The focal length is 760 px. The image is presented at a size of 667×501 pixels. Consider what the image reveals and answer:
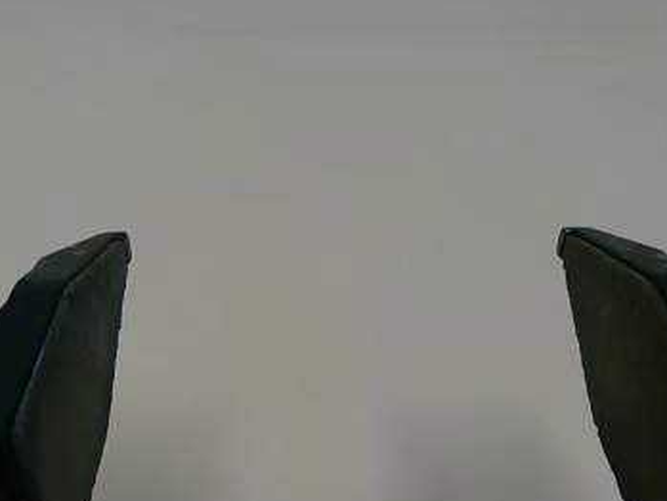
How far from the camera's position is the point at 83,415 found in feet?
0.326

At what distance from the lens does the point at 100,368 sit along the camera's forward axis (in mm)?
108

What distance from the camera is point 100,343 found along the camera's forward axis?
10.9 cm

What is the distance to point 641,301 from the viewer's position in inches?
3.93

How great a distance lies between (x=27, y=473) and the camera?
0.079 m

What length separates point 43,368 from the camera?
86mm

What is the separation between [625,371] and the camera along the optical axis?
0.104m

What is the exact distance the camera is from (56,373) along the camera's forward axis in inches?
3.56
